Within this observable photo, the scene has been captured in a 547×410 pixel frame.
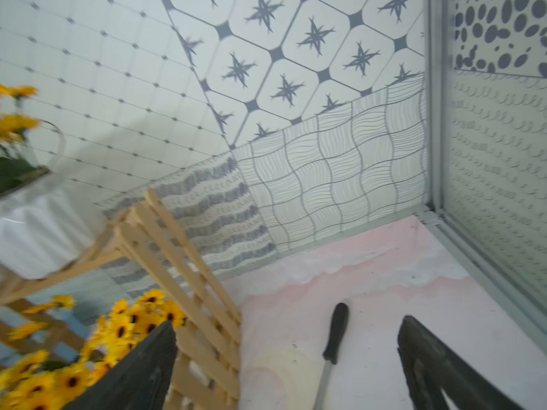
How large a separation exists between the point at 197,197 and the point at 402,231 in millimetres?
448

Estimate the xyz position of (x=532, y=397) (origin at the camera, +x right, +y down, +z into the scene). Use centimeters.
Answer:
(28.5, 19.8, 24.2)

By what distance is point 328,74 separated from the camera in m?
0.40

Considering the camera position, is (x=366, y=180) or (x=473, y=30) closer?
(x=473, y=30)

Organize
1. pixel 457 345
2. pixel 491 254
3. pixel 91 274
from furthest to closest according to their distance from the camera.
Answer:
pixel 91 274, pixel 491 254, pixel 457 345

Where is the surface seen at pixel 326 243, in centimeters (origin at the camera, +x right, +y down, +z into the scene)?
(12.9, 8.5, 54.9)

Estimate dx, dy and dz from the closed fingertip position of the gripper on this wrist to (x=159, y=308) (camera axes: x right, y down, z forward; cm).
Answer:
(-16.1, 8.3, 22.9)

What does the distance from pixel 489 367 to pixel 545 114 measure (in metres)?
0.29

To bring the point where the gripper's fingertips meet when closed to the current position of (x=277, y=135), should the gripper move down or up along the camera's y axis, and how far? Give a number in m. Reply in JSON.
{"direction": "up", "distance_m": 0.175}

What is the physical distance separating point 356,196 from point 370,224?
7.6 centimetres

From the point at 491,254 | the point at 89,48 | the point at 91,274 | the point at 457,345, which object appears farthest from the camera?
the point at 91,274

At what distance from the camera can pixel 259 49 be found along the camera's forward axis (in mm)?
378

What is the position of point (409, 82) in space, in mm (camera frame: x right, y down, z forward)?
(251, -211, 408)

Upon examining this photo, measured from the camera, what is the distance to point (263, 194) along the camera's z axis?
502 mm

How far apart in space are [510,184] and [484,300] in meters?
0.17

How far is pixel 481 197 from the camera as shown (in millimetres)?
390

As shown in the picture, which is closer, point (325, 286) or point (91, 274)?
point (325, 286)

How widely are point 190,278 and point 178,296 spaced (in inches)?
1.55

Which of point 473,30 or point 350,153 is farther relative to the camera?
point 350,153

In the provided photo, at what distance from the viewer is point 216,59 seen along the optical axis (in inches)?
15.07

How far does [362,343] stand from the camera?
1.148 feet

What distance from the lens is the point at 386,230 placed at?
50.4 centimetres

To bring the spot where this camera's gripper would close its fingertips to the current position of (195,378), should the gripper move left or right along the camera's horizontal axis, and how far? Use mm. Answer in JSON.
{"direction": "left", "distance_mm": 98}

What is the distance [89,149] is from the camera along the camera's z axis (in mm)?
443

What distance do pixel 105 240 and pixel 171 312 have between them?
0.396ft

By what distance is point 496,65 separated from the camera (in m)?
0.29

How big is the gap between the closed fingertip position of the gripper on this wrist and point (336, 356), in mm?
307
